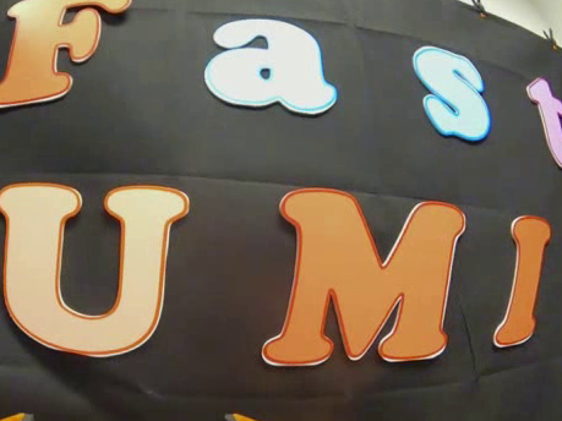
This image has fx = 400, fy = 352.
Question: Looking at this photo, would you say the spot at pixel <359, 376> is nearer to the camera than the spot at pixel <206, 387>?
A. Yes B. No
Answer: B

Question: Say the depth of the spot at pixel <172, 294>.
A. 22.2 inches B. 41.3 inches
Answer: A

Question: how far away is the spot at pixel <26, 159> from the camera in this shot
A. 14.0 inches B. 19.9 inches
Answer: B

Question: Which has the larger distance to the camera, the spot at pixel <66, 380> or the spot at pixel <250, 20>?
A. the spot at pixel <250, 20> B. the spot at pixel <66, 380>
Answer: A

Question: Estimate the distance from the camera to the spot at pixel <436, 335>.
A. 51.9 inches B. 28.3 inches
Answer: B

Question: What's the distance between the spot at pixel <26, 159> and the spot at pixel <250, 20>?
A. 10.7 inches B. 19.6 inches
Answer: B

Question: What's the 3D distance the spot at pixel <206, 387> to the spot at pixel <436, 335>?
A. 35.4 inches B. 18.3 inches C. 68.5 inches D. 9.5 inches
Answer: B

